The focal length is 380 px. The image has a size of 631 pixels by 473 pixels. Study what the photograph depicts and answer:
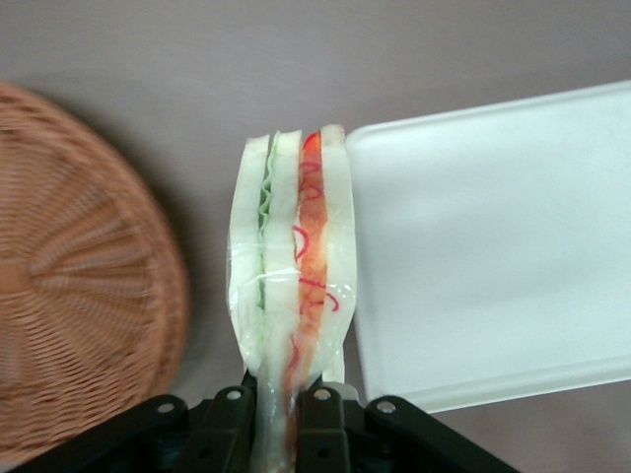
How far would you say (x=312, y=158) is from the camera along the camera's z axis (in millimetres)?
172

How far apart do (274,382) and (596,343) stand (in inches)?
14.14

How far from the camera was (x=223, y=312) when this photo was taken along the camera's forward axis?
1.082ft

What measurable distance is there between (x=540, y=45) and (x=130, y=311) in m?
0.380

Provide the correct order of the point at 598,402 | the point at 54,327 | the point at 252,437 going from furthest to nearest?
the point at 598,402
the point at 54,327
the point at 252,437

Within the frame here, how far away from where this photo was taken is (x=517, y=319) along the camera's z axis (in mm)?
342

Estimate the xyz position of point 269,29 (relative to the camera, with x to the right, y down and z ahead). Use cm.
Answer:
(-3.5, -15.2, 27.2)

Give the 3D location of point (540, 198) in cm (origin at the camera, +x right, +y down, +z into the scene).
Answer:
(18.3, -3.5, 31.2)

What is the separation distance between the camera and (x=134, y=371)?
1.015 ft

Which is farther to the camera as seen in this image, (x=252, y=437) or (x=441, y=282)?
(x=441, y=282)

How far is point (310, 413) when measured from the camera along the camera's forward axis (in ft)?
0.347

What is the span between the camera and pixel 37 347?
1.052 feet

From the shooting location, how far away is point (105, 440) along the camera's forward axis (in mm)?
95

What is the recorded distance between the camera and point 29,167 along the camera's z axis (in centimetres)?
27.9

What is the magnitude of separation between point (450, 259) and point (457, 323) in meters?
0.062

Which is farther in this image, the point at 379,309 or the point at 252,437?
the point at 379,309

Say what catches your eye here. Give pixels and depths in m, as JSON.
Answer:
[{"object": "sandwich", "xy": [292, 262], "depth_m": 0.146}, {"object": "round reddish-brown basket", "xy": [79, 266], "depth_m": 0.302}, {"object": "cream tray", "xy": [492, 247], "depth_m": 0.322}]

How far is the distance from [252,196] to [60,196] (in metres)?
0.206
